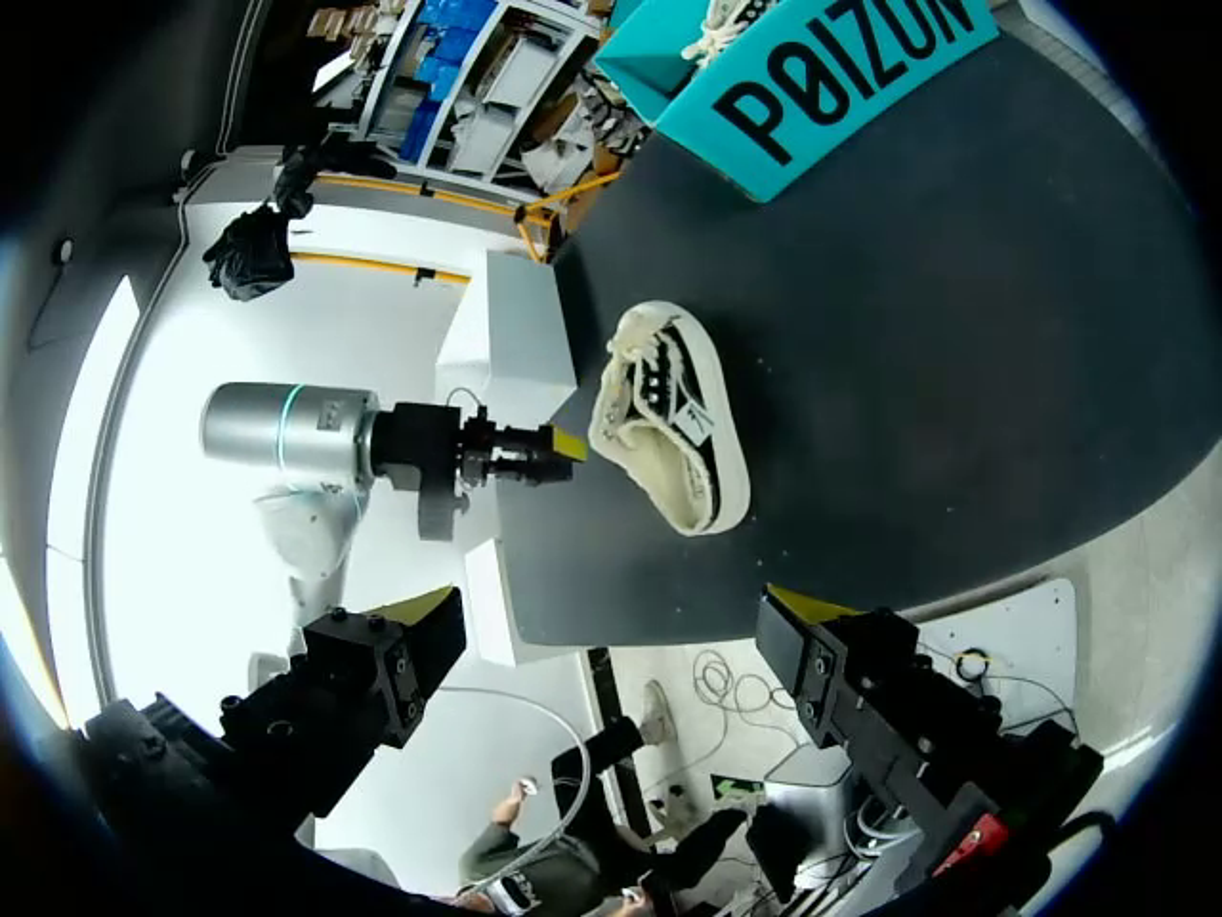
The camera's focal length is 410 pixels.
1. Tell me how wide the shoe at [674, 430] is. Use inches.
Maybe 5.5 in.
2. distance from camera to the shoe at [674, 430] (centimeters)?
Its depth is about 33.6 cm.
